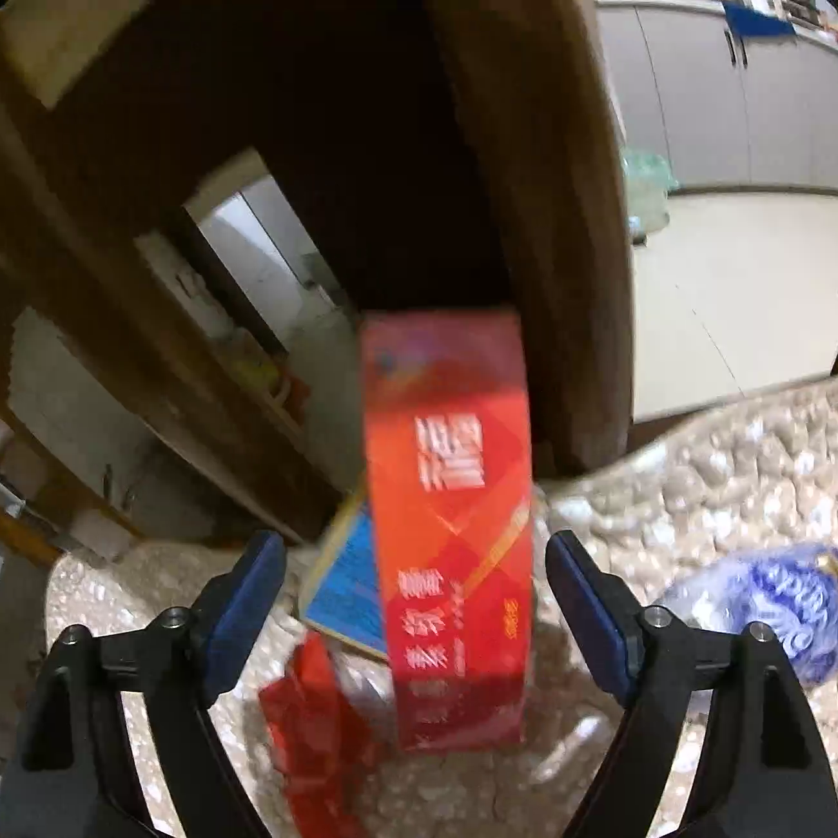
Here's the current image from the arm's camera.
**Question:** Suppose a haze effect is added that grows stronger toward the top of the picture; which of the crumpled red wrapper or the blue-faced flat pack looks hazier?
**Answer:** The blue-faced flat pack.

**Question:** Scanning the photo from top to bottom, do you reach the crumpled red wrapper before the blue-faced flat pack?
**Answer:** No.

